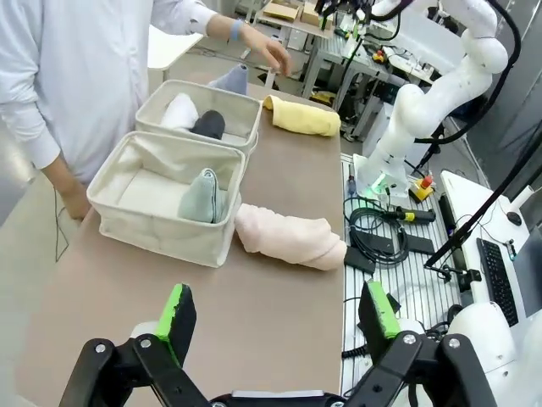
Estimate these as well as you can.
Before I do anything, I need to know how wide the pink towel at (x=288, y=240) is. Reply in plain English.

9.2 cm, roughly.

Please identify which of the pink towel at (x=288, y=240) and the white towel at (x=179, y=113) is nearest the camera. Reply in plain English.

The pink towel is in front.

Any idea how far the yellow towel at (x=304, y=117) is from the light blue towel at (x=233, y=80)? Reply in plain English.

The distance is about 25.4 cm.

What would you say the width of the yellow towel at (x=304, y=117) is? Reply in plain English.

The yellow towel at (x=304, y=117): about 9.9 cm.

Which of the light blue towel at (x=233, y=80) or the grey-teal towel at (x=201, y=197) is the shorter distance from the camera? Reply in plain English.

The grey-teal towel is nearer the lens.

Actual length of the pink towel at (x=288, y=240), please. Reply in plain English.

That's around 23.6 cm.

